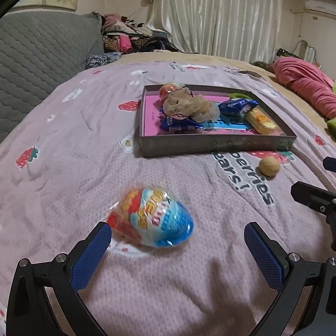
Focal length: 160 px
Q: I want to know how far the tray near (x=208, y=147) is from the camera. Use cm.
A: 24.5 centimetres
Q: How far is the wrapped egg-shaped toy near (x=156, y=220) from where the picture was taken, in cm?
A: 11.8 centimetres
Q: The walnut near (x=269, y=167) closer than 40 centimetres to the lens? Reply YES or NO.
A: YES
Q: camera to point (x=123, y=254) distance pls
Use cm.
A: 12.8 centimetres
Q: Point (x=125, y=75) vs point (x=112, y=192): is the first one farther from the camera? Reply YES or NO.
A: YES
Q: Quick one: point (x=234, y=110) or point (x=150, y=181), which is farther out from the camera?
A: Point (x=234, y=110)
